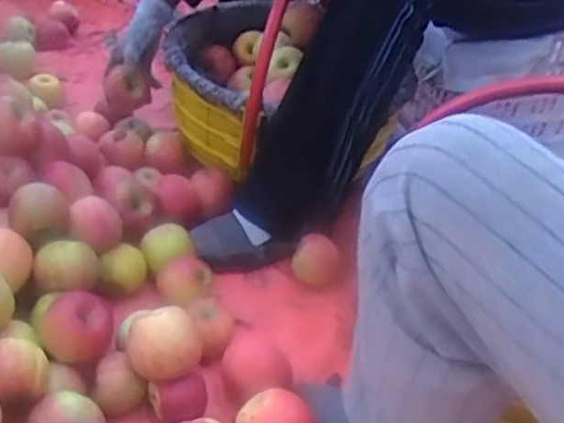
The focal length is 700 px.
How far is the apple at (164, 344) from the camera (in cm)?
75.2
